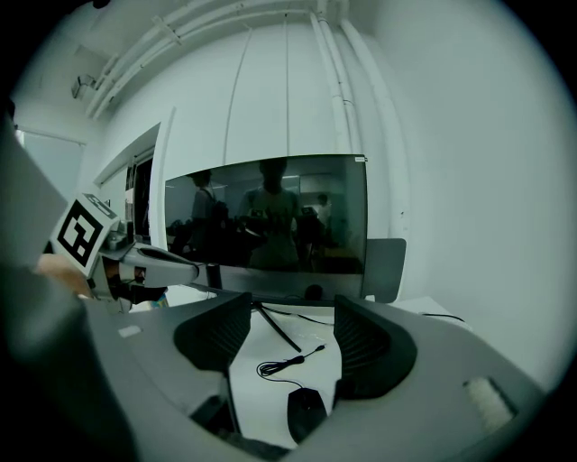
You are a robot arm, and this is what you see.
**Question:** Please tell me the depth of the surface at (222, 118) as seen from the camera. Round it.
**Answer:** The camera is 53 cm from the surface at (222, 118).

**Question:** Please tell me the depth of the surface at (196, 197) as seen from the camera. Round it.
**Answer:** The camera is 34 cm from the surface at (196, 197).

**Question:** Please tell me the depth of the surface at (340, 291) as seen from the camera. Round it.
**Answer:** The camera is 30 cm from the surface at (340, 291).

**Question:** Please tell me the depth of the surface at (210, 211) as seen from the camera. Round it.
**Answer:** The camera is 33 cm from the surface at (210, 211).

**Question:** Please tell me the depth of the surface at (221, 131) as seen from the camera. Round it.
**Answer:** The camera is 54 cm from the surface at (221, 131).

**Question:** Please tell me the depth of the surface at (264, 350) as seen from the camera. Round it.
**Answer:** The camera is 27 cm from the surface at (264, 350).

